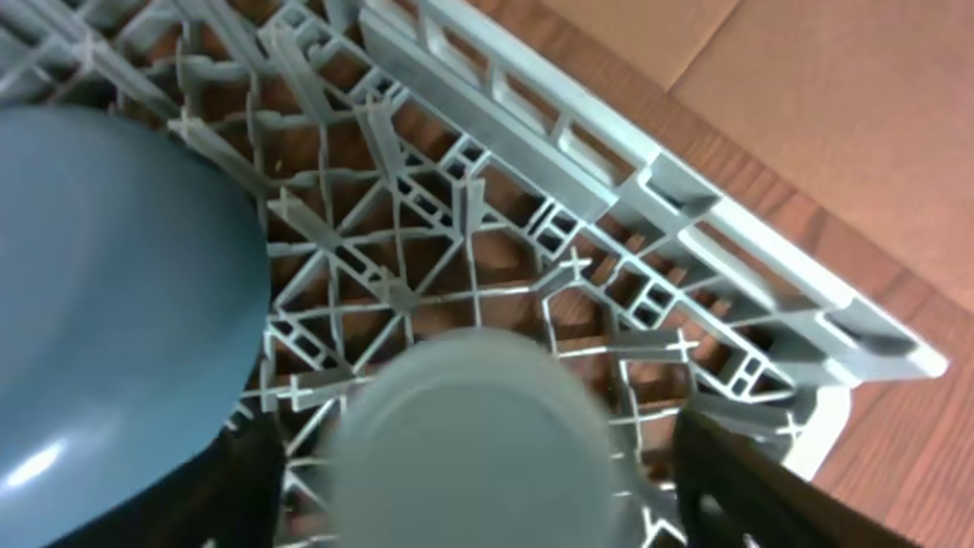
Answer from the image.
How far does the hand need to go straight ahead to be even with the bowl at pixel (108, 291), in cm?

Close to 7 centimeters.

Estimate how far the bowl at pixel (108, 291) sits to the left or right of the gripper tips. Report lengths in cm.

Best guess: 13 centimeters left.

